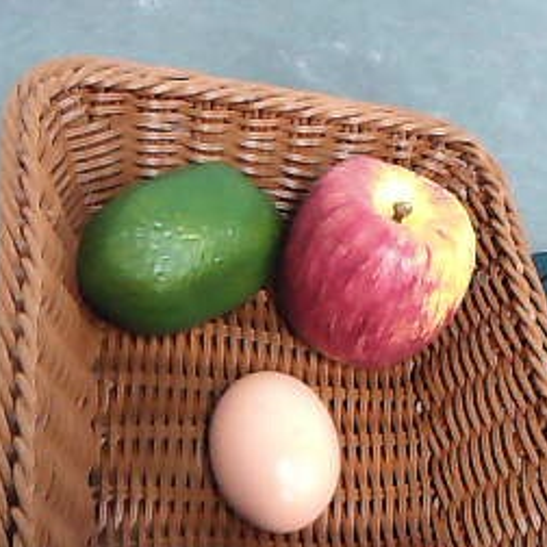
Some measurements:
Q1. How broad is the egg?
A1. It's about 0.043 m across.

Q2. In the real world, how wide is the apple seen at <383, 239>?
A2. I'd say 0.068 m.

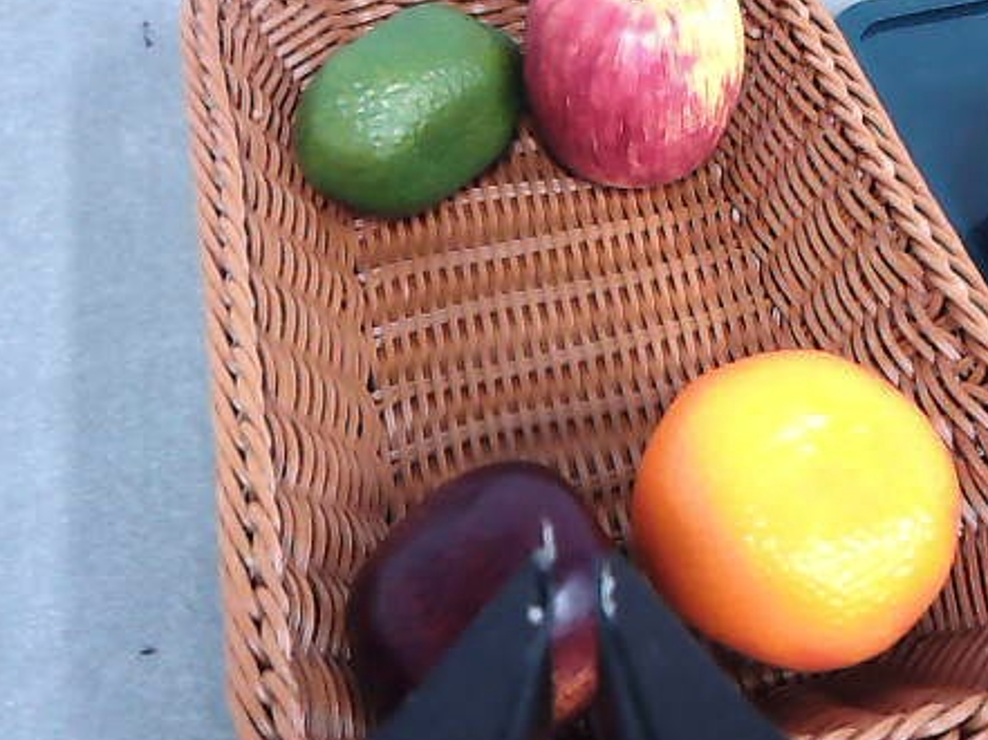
Q3. How broad is the green lime?
A3. It's about 0.054 m across.

